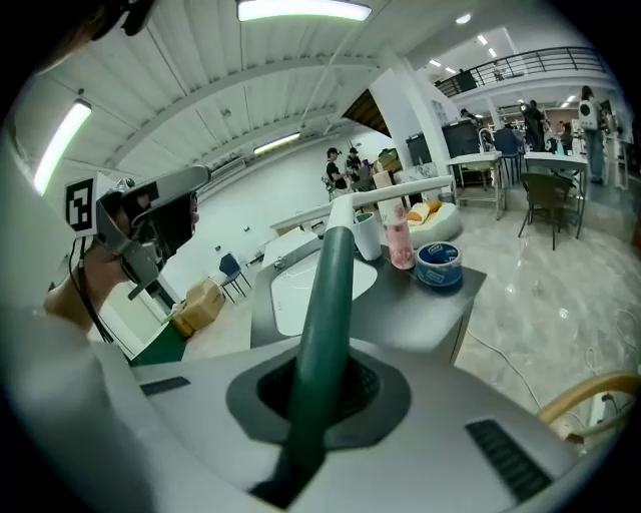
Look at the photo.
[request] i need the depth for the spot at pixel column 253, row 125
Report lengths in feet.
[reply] 7.9 feet
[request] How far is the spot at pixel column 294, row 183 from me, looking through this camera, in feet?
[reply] 15.1 feet
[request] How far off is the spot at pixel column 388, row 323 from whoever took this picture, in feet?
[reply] 0.9 feet
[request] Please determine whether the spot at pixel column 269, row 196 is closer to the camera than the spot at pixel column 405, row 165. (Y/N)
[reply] N
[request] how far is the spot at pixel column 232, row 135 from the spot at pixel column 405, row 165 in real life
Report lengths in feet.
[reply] 12.0 feet
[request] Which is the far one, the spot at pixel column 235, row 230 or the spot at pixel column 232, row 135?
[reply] the spot at pixel column 235, row 230
